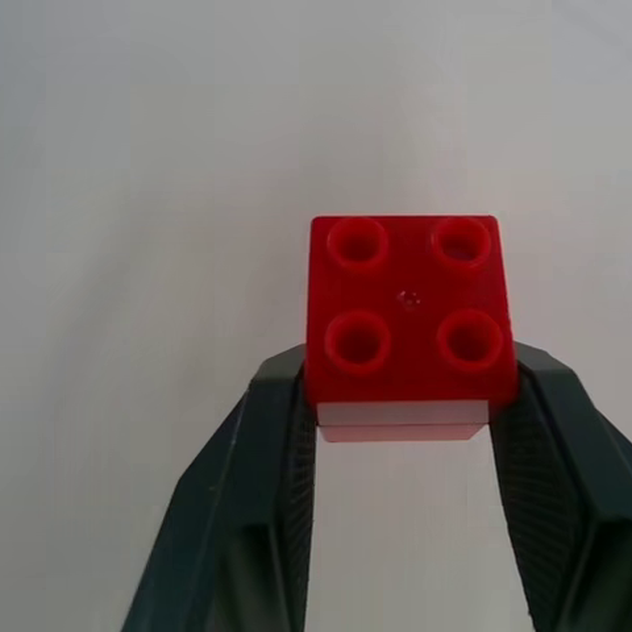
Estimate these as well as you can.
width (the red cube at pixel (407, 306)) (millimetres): 31
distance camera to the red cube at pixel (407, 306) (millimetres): 80
